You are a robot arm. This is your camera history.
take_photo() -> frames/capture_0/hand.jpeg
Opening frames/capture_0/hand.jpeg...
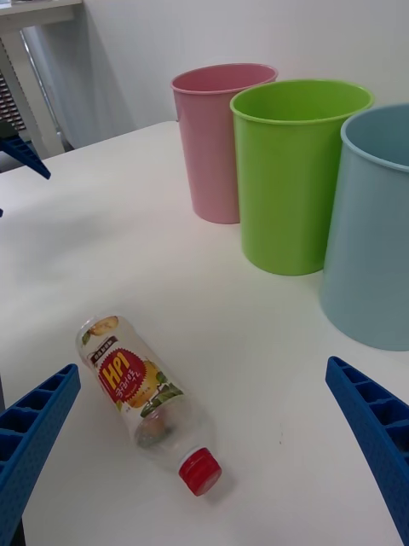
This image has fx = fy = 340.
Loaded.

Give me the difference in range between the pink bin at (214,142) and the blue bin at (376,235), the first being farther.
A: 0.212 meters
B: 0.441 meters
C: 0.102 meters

A: 0.212 meters

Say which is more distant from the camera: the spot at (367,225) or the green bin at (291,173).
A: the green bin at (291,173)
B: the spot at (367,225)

A: the green bin at (291,173)

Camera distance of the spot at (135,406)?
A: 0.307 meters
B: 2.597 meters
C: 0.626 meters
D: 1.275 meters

A: 0.307 meters

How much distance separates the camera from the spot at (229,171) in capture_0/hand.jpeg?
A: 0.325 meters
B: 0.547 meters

B: 0.547 meters

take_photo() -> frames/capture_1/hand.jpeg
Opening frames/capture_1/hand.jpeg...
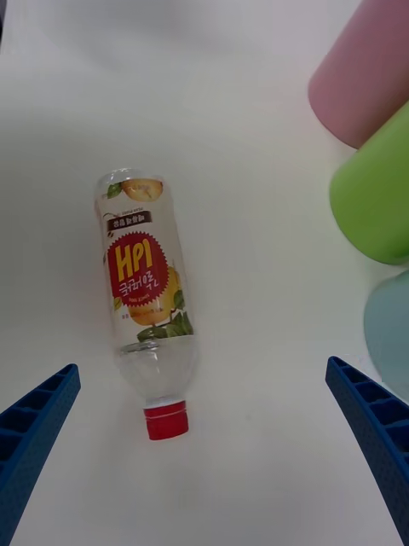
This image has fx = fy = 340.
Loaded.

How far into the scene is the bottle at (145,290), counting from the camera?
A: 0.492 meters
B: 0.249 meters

B: 0.249 meters

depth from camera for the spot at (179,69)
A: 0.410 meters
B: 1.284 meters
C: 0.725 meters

A: 0.410 meters

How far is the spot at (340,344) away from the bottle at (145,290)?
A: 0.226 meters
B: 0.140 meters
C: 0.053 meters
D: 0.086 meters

A: 0.226 meters

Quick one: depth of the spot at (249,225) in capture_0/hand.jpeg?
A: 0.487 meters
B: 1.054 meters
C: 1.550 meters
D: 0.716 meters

A: 0.487 meters

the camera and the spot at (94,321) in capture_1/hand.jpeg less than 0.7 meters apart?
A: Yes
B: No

A: Yes

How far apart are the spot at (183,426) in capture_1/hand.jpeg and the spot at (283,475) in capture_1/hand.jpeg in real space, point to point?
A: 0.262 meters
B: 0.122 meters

B: 0.122 meters

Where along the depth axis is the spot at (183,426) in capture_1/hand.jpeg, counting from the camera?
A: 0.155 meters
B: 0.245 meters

B: 0.245 meters

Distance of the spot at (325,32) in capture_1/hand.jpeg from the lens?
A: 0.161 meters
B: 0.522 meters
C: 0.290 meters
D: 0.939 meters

B: 0.522 meters

